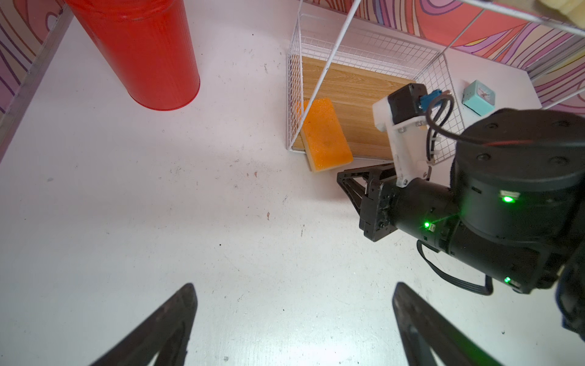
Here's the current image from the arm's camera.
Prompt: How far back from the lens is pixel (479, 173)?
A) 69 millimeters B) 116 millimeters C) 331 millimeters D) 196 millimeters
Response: B) 116 millimeters

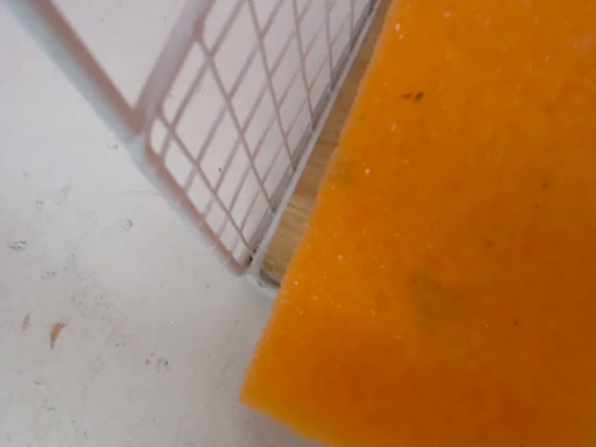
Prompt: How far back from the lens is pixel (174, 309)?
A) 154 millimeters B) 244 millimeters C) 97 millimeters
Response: A) 154 millimeters

